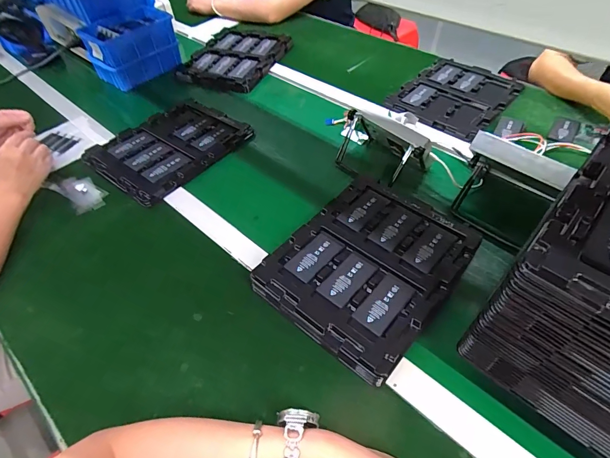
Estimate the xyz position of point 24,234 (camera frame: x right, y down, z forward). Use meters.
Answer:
(-0.474, 0.009, 0.621)

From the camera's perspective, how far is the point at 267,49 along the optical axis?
99.3 cm

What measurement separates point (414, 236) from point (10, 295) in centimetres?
61.3

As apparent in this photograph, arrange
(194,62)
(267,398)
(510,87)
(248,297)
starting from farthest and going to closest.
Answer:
(194,62) → (510,87) → (248,297) → (267,398)

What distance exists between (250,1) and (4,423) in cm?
146.8

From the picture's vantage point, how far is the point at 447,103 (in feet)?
2.739

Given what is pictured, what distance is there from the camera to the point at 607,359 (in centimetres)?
27.7

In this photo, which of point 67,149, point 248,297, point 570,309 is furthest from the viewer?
point 67,149

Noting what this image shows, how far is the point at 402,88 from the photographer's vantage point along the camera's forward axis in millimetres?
866

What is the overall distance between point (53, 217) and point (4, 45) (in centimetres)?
71.9

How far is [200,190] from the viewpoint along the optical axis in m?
0.671

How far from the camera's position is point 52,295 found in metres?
0.540

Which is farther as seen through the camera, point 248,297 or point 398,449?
point 248,297

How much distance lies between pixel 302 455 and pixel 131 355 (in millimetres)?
263

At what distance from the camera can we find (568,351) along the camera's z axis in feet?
0.983

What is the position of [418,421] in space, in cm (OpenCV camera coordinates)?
(12.8, 21.7, 41.5)

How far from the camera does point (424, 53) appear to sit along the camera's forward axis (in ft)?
3.251

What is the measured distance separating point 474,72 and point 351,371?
82.4 cm

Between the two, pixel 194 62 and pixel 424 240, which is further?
pixel 194 62

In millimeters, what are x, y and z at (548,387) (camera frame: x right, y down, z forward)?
(223, 145, 337)

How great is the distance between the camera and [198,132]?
0.776 meters

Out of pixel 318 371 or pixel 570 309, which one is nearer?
pixel 570 309

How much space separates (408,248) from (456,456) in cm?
25.7
